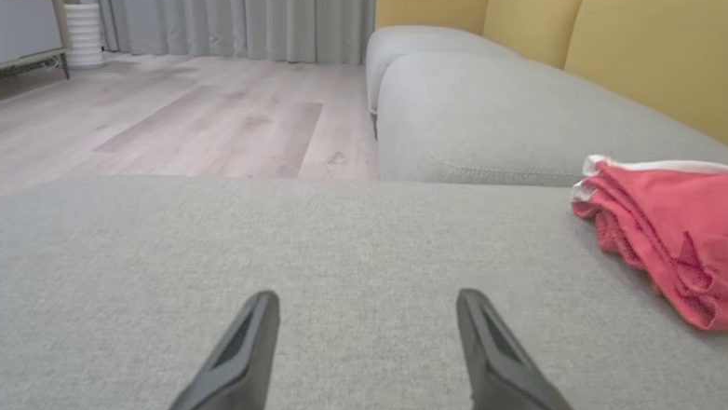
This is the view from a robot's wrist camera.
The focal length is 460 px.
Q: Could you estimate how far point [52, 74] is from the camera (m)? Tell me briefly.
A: Estimated at 2.80 metres.
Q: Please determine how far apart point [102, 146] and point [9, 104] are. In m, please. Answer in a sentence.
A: They're about 0.90 metres apart.
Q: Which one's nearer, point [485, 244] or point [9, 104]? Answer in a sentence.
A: Point [485, 244] is nearer.
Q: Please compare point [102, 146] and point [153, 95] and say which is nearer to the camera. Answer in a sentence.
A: I'd say point [102, 146].
